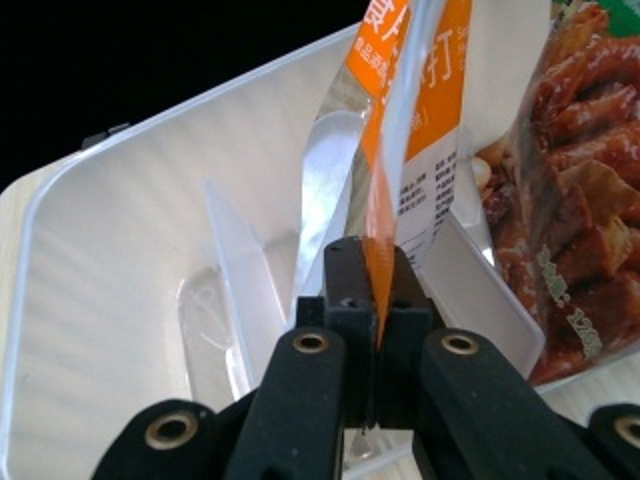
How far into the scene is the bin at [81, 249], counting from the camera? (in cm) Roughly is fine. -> 18 centimeters
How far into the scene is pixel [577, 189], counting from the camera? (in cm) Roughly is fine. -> 14 centimeters
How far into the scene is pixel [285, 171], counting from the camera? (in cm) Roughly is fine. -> 22 centimeters
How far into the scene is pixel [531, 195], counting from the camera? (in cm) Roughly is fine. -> 17 centimeters
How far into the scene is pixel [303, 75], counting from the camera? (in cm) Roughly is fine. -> 18 centimeters
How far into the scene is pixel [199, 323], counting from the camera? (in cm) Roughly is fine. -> 23 centimeters
